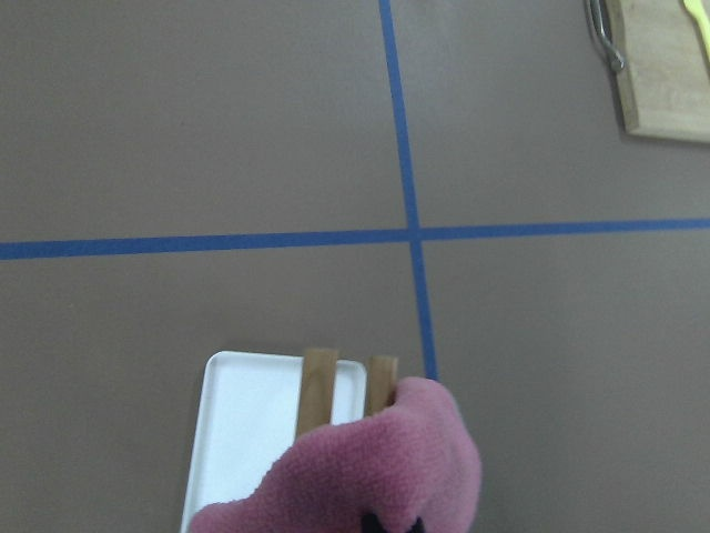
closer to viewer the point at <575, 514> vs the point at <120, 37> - the point at <120, 37>
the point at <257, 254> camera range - 35 centimeters
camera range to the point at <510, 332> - 41 centimeters
